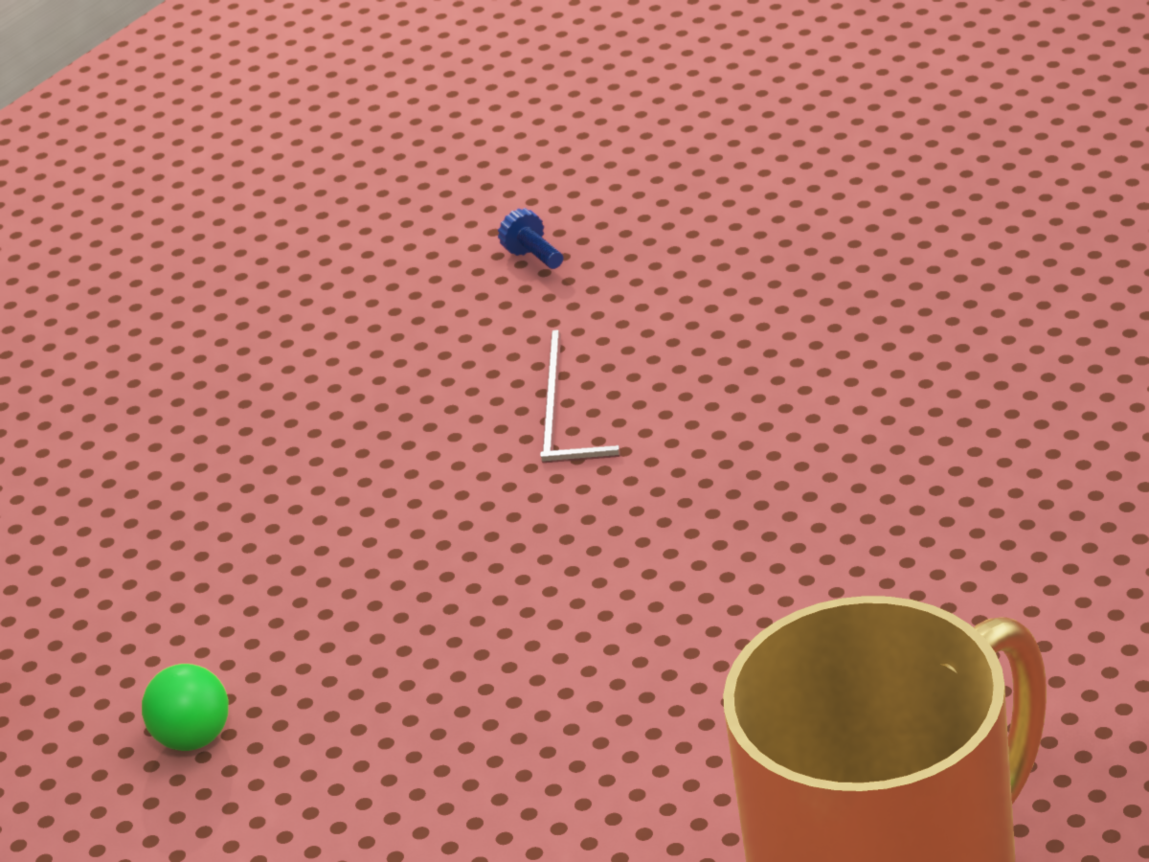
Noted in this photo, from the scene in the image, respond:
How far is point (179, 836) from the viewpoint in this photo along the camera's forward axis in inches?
38.04

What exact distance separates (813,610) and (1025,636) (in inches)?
2.63

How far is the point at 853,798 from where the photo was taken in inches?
30.92

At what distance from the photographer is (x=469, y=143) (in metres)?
1.281

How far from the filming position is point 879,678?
86.0 cm

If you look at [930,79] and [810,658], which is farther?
[930,79]

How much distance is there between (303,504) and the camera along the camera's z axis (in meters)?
1.096

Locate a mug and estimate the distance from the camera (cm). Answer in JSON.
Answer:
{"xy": [880, 724], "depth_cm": 87.1}

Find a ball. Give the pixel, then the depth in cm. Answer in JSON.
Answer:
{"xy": [185, 707], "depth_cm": 97.9}

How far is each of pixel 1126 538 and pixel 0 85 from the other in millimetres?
665

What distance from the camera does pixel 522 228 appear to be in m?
1.198

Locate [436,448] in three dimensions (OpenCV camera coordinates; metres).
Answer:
(-0.053, 0.007, 1.112)

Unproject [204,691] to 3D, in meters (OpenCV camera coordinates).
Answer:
(-0.125, 0.088, 0.983)

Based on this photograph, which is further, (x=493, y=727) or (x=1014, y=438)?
(x=1014, y=438)

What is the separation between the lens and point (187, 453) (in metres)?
1.131

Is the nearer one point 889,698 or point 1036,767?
point 889,698

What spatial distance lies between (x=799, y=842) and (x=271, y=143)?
0.589m

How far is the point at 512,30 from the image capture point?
135.3 centimetres

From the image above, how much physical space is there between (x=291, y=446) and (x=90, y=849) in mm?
213
